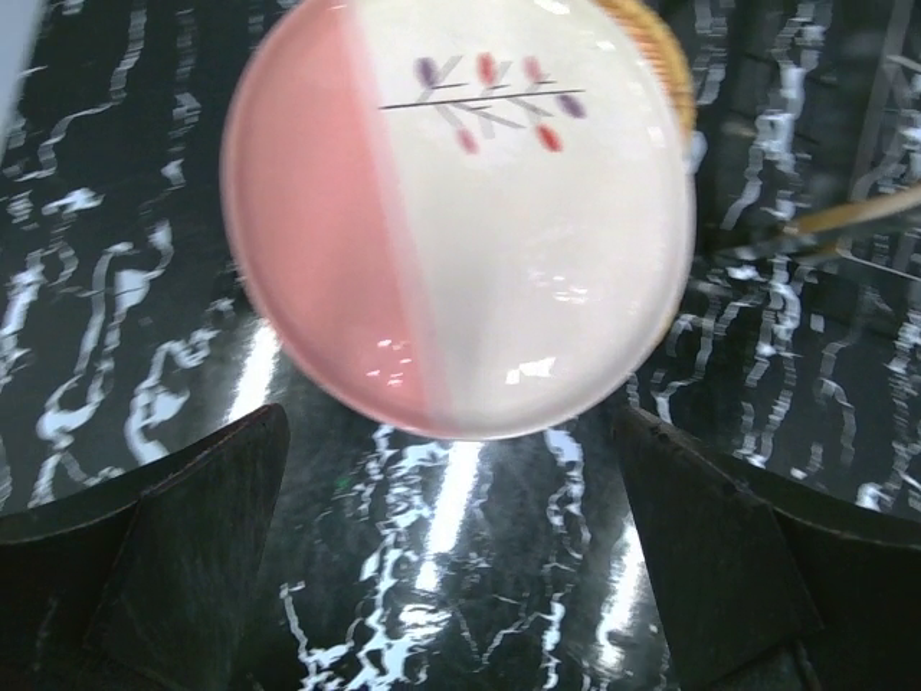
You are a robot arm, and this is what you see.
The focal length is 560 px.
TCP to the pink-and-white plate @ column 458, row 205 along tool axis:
13.4cm
